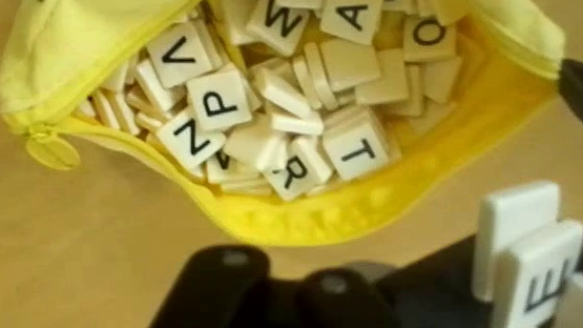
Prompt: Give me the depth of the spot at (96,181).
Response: approx. 12.4 in

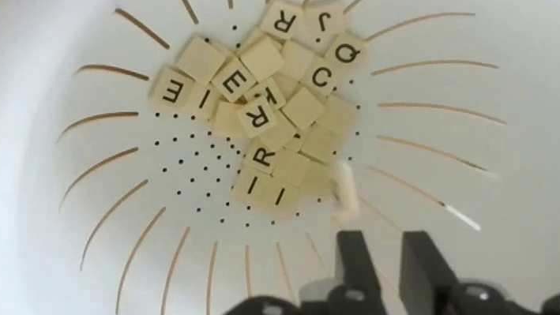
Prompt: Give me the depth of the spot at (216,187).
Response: approx. 13.3 in

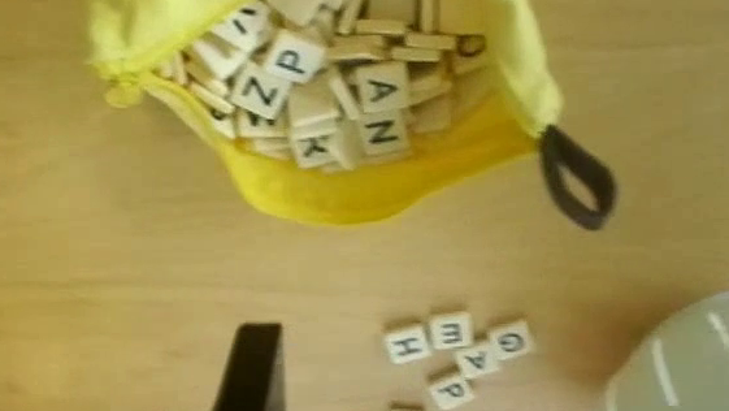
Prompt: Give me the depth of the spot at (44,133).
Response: approx. 15.5 in

